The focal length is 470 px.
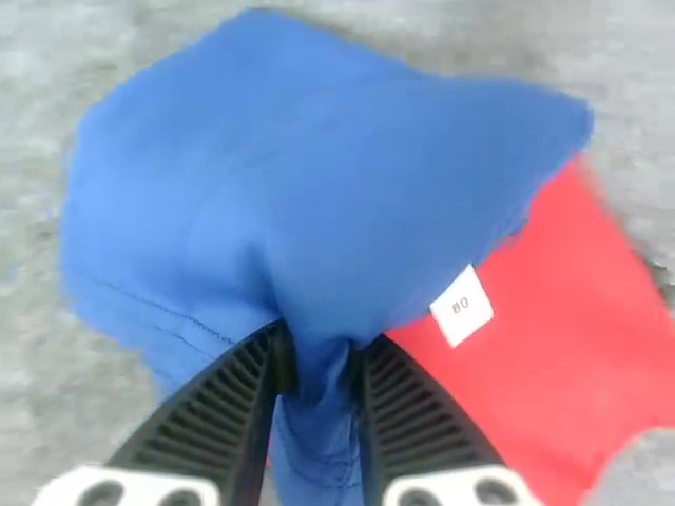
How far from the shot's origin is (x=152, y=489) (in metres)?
0.07

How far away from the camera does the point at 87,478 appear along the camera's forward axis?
72 millimetres

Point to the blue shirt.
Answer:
(305, 200)

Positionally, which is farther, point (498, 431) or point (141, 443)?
point (498, 431)

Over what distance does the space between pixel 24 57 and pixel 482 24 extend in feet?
0.65

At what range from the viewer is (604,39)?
24.3 centimetres

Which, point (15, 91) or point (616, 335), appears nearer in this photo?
point (15, 91)

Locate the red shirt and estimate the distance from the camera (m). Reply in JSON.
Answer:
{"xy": [526, 368], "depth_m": 0.208}

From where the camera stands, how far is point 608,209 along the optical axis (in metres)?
0.25

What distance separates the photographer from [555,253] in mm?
212

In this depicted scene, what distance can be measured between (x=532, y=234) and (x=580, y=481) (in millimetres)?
114

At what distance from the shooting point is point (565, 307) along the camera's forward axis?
212 mm

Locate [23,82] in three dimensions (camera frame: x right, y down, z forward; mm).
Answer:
(-126, -67, 185)

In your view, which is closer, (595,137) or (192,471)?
(192,471)

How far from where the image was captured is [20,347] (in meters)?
0.19

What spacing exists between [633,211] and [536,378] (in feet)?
0.38

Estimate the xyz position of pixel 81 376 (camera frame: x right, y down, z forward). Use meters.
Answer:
(-0.111, 0.052, 0.200)

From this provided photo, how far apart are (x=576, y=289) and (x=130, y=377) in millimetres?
199

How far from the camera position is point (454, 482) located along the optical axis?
0.242 feet
